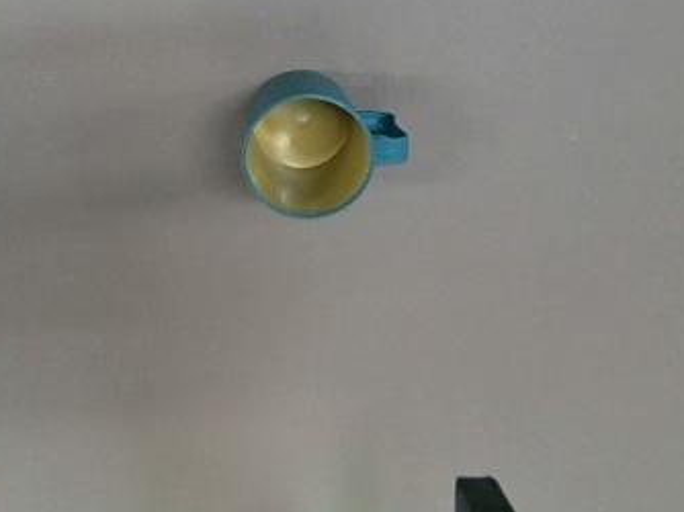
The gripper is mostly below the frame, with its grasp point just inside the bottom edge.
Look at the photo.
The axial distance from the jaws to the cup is 0.427 metres.
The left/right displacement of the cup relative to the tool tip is 0.043 metres to the right.
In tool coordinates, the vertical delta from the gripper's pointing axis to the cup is 0.051 metres up.
